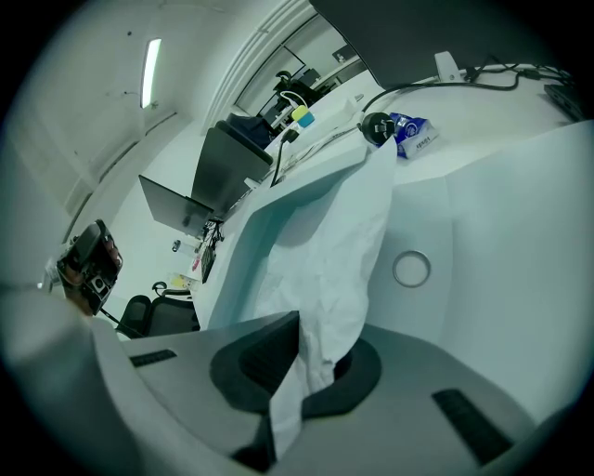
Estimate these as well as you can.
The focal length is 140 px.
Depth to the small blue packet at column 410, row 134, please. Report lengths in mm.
111 millimetres
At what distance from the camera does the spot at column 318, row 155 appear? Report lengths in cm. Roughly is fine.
28 centimetres
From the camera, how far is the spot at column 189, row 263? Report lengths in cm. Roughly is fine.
230 centimetres
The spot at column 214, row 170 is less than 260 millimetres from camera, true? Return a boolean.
false
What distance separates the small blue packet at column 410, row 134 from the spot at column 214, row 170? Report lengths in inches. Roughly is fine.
24 inches
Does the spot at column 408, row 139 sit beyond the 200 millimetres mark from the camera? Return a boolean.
false
